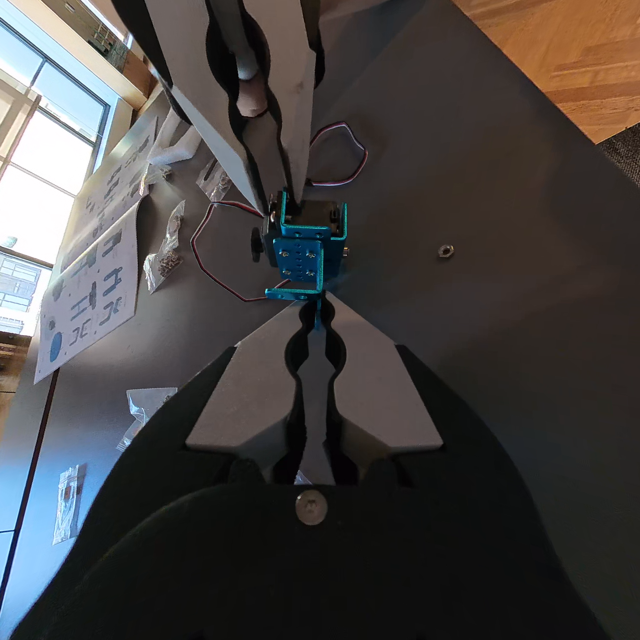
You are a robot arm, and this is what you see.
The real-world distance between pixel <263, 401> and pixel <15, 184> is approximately 195.5 inches.
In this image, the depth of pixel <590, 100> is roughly 41.6 inches.
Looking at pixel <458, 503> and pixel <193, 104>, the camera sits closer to pixel <458, 503>.
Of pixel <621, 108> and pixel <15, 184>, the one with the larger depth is pixel <15, 184>.
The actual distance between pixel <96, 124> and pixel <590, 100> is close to 246.2 inches.
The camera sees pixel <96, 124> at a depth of 173.5 inches.
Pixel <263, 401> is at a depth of 3.0 inches.
